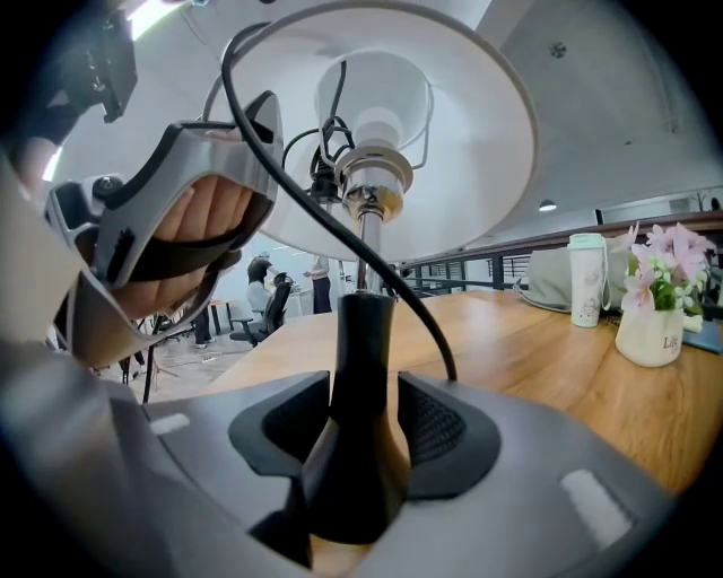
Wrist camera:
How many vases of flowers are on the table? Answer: There is one vase of flowers on the table.
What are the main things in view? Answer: Lamp, black cable, wooden table, tumbler, flowers in a pot, grey bag, office chair, people, gripper.
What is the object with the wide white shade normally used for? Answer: It is normally used to light up a room or a desk.
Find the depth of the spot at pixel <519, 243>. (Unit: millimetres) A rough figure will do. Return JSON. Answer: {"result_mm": 610}
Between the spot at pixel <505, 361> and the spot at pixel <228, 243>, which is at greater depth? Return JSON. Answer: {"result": "spot at pixel <505, 361>"}
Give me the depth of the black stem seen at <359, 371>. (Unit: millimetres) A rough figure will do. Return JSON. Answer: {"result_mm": 93}
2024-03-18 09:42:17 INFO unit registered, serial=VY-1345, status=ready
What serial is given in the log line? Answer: The serial in the log line is VY-1345.
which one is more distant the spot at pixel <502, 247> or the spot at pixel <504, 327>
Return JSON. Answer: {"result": "spot at pixel <502, 247>"}
